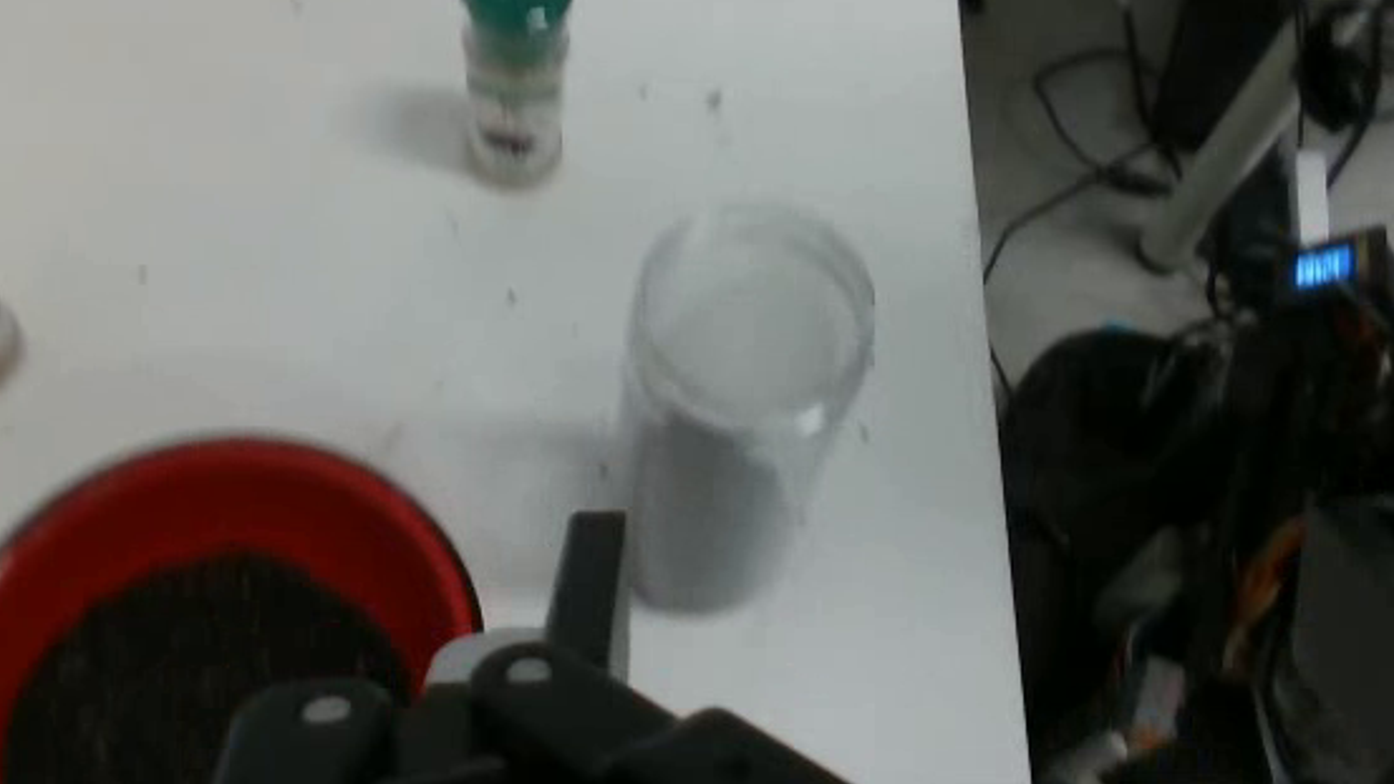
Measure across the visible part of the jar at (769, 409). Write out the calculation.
Actual size ≈ 6.0 cm
Endpoints: (626, 409), (848, 409)
Size in pixels = 848 - 626 = 222 px
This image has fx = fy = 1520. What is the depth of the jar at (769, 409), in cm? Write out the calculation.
Depth = focal length × actual size / size in pixels = 1520 × 6.0 / 222 = 41.1 cm
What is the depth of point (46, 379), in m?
0.547
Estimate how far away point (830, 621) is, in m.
0.538
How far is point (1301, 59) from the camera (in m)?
0.809
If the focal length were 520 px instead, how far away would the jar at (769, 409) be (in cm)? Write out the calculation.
Depth = focal length × actual size / size in pixels = 520 × 6.0 / 222 = 14.1 cm
